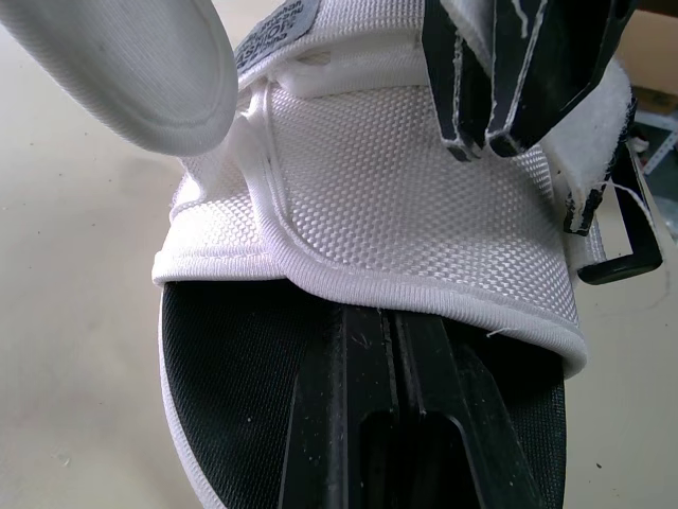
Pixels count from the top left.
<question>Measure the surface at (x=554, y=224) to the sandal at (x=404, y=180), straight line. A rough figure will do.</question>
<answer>around 4 centimeters</answer>
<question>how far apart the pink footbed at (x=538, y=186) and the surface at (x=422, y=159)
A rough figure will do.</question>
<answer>I can't see the pink footbed here.</answer>
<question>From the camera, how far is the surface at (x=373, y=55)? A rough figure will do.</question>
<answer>around 9 centimeters</answer>
